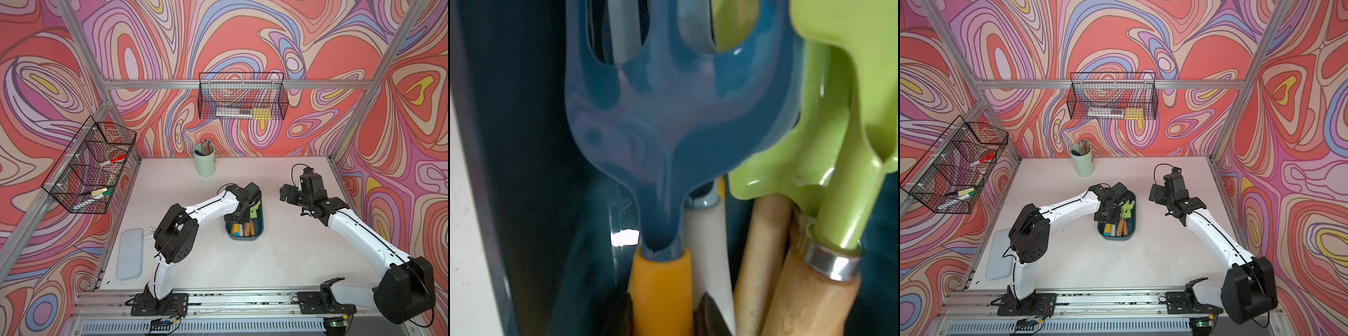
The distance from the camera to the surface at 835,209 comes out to nine centimetres.
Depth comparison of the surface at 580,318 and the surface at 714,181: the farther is the surface at 580,318.
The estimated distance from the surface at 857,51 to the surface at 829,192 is four centimetres.
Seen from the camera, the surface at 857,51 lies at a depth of eight centimetres.
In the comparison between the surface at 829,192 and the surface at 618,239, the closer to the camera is the surface at 829,192.
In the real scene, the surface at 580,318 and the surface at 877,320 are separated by fourteen centimetres, point to point.
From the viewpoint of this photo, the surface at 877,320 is fourteen centimetres away.
